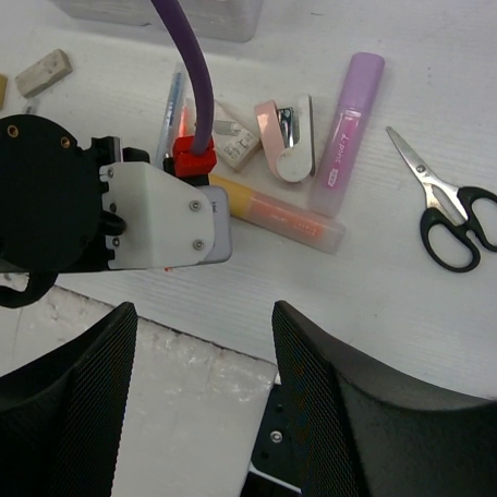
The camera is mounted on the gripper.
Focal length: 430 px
lateral delta fingertips to the pink marker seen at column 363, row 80
No need to be exact. Spell it out.
Eleven centimetres to the right.
Along the approach axis only, how far from the fingertips to the pink marker? No need to be exact. Spell it out.
Twenty centimetres.
